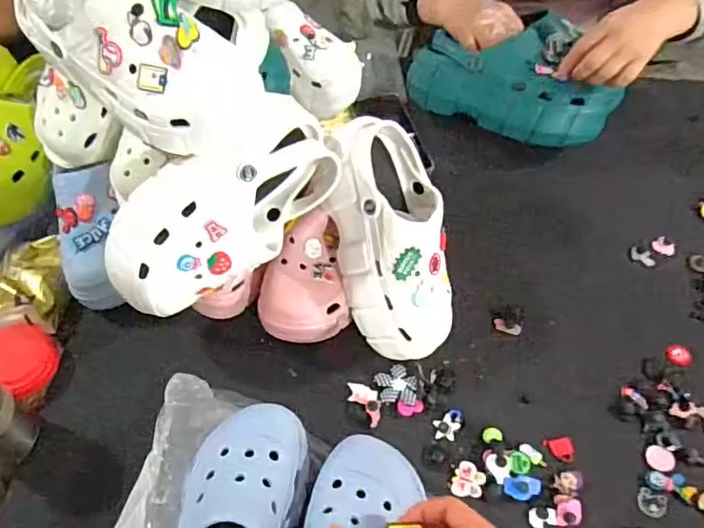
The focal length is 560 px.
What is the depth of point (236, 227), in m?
0.532
